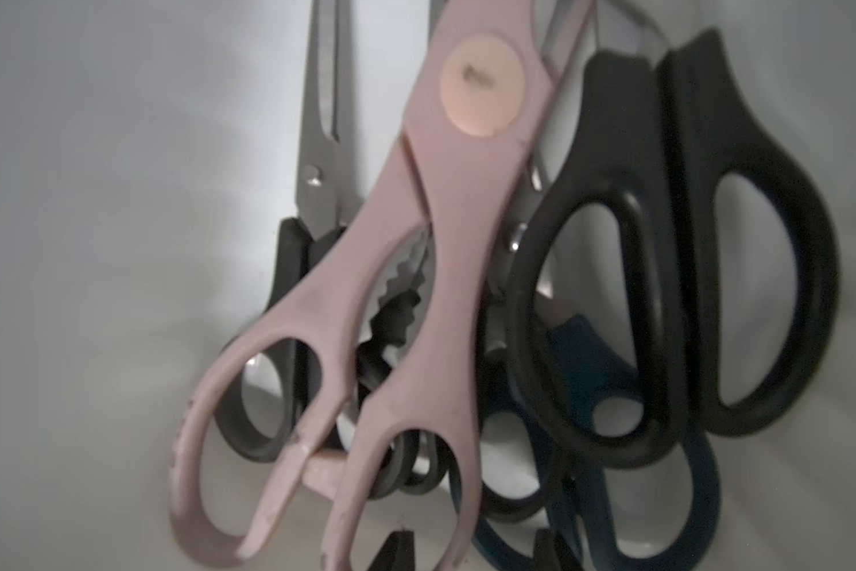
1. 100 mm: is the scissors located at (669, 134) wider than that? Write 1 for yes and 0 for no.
0
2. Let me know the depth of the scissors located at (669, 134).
0.07 m.
